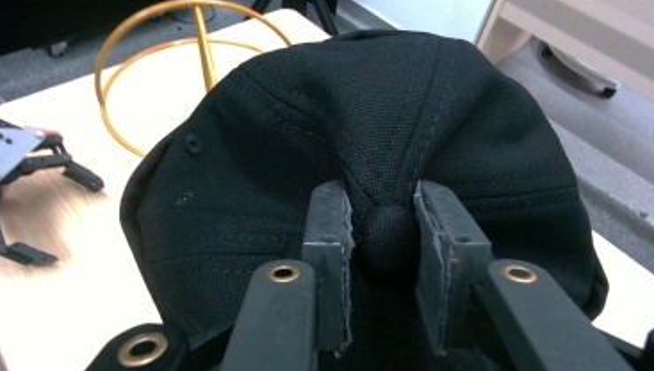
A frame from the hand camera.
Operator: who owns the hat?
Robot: can't tell from the photo
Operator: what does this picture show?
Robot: a robot gripper's two jaws are on either side of the button on top of a black cap, above a light wooden table.
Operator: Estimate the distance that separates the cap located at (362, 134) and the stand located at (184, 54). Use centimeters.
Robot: Approximately 60.4 centimeters
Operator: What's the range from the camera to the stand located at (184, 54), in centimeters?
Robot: Approximately 63.6 centimeters
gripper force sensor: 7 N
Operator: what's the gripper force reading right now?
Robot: the gripper force sensor reads 7 N.
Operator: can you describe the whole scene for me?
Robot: a black fabric cap fills the middle of the view, with the gripper's dark jaws around the button on its crown. behind it on a pale wooden table is a yellow-orange wire frame with round hoops, and part of another dark mechanical device sticks in from the left. grey flooring and some pale furniture show in the background.
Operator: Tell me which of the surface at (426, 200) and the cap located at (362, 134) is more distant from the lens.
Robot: The cap located at (362, 134)
